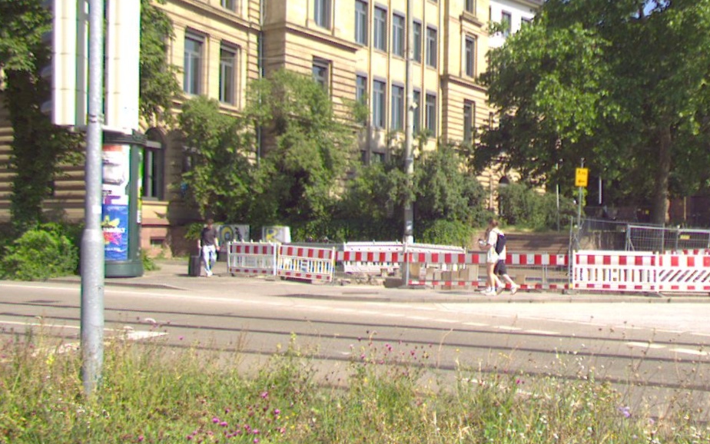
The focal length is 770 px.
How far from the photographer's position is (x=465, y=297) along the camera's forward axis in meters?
18.4

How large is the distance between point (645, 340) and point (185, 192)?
28.3 metres

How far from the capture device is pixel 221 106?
3810 centimetres

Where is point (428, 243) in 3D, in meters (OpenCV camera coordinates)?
(2.73, 0.75, 28.23)

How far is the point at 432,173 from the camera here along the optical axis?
2824 cm

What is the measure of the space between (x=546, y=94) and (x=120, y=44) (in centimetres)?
2571

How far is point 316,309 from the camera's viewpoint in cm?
1546

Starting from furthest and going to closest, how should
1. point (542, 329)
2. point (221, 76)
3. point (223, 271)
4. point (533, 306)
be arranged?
point (221, 76) → point (223, 271) → point (533, 306) → point (542, 329)

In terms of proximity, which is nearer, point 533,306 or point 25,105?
point 533,306

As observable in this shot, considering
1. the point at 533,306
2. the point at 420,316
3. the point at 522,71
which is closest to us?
the point at 420,316

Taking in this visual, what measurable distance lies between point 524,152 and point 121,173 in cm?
1606

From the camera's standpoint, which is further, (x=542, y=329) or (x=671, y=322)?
(x=671, y=322)

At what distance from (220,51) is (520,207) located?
24134mm

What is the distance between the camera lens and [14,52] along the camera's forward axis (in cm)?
2149

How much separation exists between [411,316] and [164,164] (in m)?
22.3

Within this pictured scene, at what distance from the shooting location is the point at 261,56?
39.7 metres

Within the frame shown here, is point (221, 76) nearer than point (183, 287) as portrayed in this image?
No

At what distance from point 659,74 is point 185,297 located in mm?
21533

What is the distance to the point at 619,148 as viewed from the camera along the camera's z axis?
102ft

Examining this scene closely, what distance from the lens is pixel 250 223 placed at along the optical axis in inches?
1280

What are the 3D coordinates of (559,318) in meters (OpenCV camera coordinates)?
(3.73, 1.71, 13.65)

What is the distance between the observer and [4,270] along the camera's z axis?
25722 mm

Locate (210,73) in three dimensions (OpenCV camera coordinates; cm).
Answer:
(-661, -676, 3675)
